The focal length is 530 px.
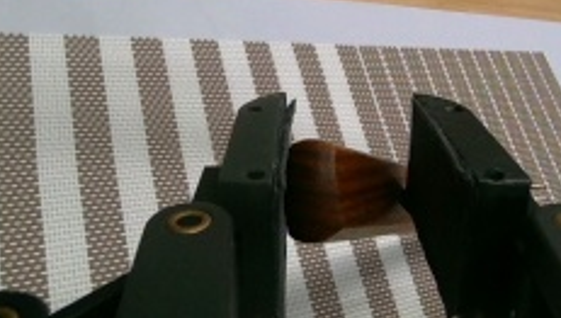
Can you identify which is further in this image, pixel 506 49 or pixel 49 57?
pixel 506 49

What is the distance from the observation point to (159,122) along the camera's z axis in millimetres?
187

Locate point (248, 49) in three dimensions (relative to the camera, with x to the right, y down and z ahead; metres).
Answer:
(-0.013, -0.045, 0.215)

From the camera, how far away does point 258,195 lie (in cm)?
7.7

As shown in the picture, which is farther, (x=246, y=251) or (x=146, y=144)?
(x=146, y=144)

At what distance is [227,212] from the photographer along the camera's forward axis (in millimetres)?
77

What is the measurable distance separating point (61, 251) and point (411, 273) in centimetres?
12.5

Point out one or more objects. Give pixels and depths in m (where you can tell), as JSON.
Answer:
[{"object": "striped mat", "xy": [66, 137], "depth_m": 0.173}, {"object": "brown wooden fork handle", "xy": [341, 183]}]

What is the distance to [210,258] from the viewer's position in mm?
65

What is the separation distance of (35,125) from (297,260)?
0.10m

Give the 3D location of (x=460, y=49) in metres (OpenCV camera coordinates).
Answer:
(0.096, -0.058, 0.273)

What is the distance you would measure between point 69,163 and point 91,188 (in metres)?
0.01

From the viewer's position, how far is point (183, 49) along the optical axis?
20.2 centimetres

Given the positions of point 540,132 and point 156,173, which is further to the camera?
point 540,132

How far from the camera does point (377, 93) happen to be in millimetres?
235

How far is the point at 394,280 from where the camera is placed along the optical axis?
202 mm

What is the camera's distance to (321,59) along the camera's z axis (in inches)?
9.04

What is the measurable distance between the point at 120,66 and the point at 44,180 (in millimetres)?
49
